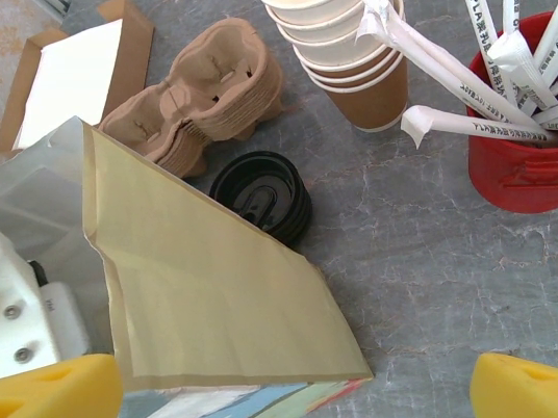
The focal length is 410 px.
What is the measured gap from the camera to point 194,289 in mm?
156

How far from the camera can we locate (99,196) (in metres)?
0.143

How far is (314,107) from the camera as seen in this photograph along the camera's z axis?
0.447m

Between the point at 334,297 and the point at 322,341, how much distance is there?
11.4cm

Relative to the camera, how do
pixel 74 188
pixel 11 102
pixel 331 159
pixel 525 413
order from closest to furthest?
pixel 525 413
pixel 74 188
pixel 331 159
pixel 11 102

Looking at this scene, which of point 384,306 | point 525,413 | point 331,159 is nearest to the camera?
point 525,413

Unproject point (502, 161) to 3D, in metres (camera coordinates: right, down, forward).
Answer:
(0.143, -0.030, 0.255)

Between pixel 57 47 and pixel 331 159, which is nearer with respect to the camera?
pixel 331 159

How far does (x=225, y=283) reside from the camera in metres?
0.182

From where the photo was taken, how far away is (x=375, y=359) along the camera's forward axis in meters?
0.334

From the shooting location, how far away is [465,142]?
364mm

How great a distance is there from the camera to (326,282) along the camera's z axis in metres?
0.370

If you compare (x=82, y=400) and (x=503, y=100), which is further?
(x=503, y=100)

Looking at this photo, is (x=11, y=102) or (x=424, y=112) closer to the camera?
(x=424, y=112)

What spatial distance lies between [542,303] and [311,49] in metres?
0.256

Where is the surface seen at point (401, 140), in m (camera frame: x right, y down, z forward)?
(0.118, -0.066, 0.391)

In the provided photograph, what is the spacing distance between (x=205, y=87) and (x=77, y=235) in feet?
0.909

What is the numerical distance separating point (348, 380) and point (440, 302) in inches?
4.33

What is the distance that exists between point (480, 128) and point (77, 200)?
21.1 cm

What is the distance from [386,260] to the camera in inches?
14.09

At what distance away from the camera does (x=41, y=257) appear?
0.701 feet

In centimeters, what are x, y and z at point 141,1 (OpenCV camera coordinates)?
(-22.0, -33.2, 66.3)

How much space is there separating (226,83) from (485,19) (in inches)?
10.97
